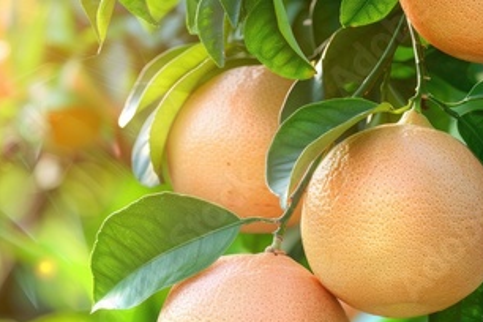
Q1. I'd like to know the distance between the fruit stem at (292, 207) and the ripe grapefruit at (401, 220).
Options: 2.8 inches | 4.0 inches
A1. 4.0 inches

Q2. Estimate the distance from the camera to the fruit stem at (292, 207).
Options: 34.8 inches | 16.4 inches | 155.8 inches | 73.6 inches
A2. 34.8 inches

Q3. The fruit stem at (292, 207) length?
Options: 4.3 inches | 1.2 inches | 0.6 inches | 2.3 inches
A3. 2.3 inches

